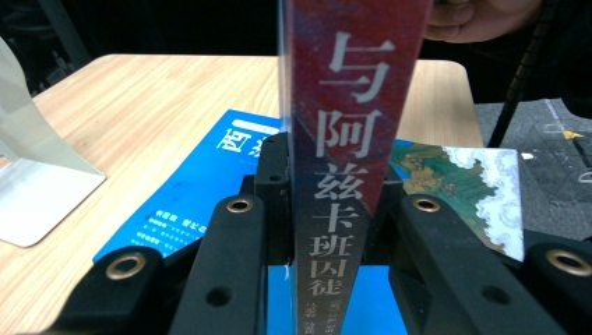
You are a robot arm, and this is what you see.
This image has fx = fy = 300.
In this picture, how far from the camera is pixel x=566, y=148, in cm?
The depth of pixel x=566, y=148 is 117.1 centimetres.

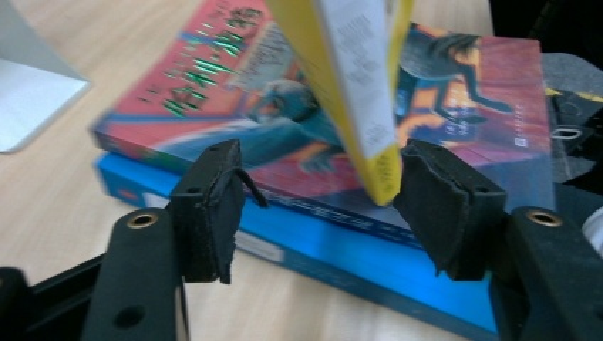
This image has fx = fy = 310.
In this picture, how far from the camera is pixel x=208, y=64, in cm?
The depth of pixel x=208, y=64 is 20.1 centimetres.

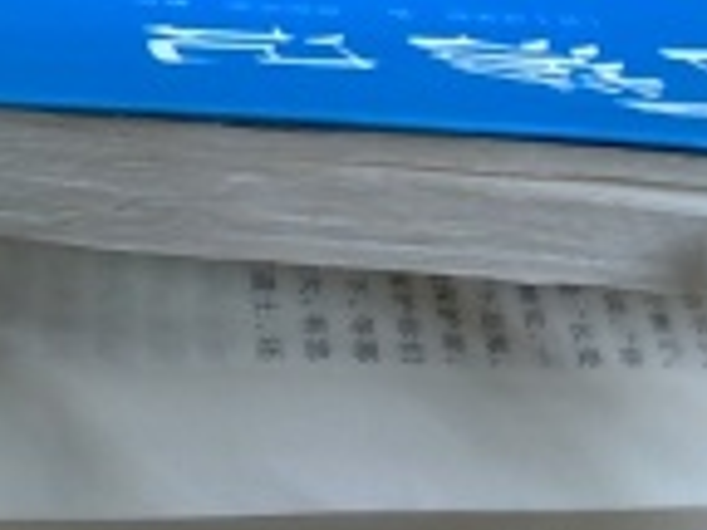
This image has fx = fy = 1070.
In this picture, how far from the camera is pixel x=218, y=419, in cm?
The depth of pixel x=218, y=419 is 14.1 centimetres.

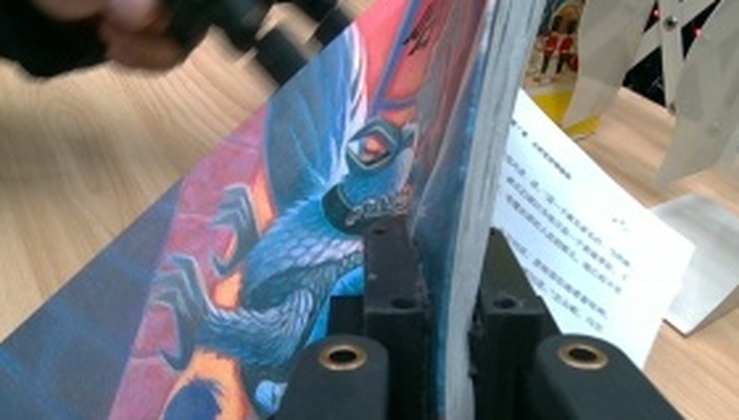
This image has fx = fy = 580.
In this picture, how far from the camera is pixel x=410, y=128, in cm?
The depth of pixel x=410, y=128 is 16.1 centimetres.

